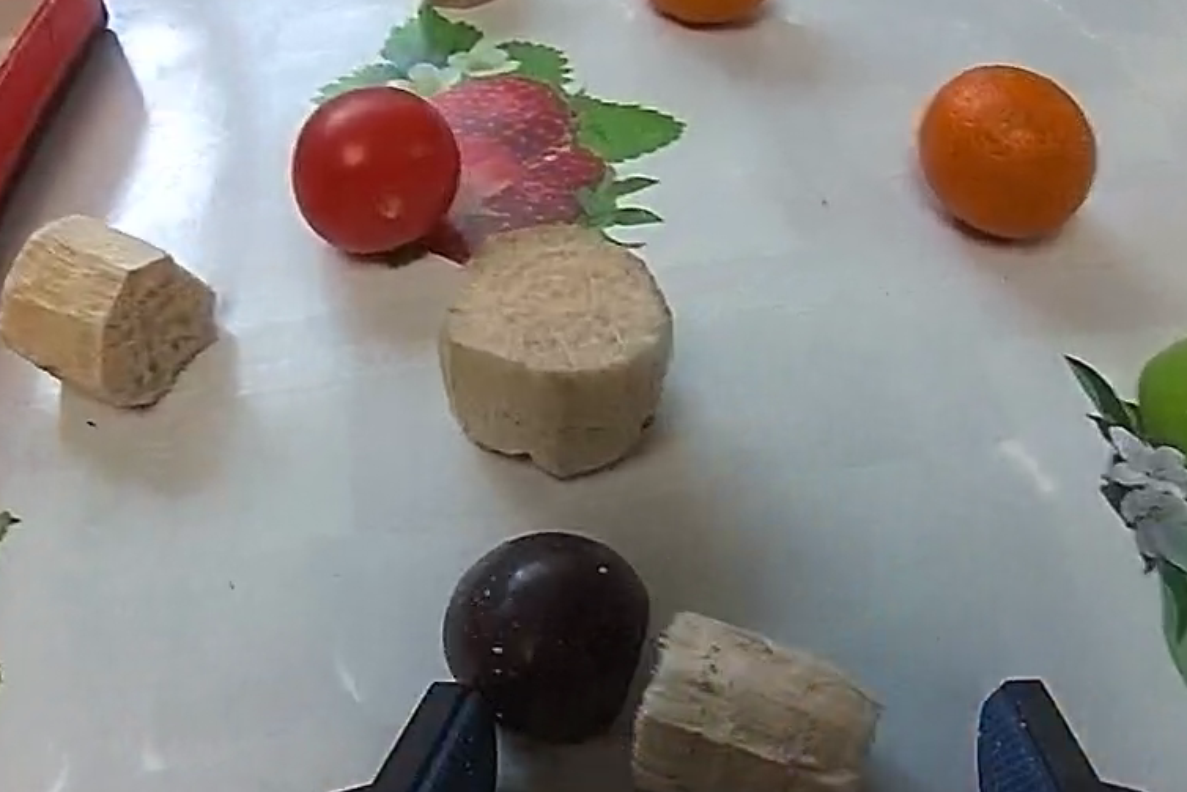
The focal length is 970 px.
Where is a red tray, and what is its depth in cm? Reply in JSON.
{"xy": [60, 44], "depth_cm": 17.6}
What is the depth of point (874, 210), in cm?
19.1
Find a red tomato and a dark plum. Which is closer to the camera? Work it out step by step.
Red tomato: pixel (377, 169), depth: about 15.5 cm
Dark plum: pixel (551, 629), depth: about 11.7 cm
Comparison: 11.7 < 15.5
Closer to the camera: dark plum
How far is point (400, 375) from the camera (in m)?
0.158
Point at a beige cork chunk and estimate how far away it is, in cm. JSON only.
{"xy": [756, 748], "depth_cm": 10.9}
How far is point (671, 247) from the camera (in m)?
0.179
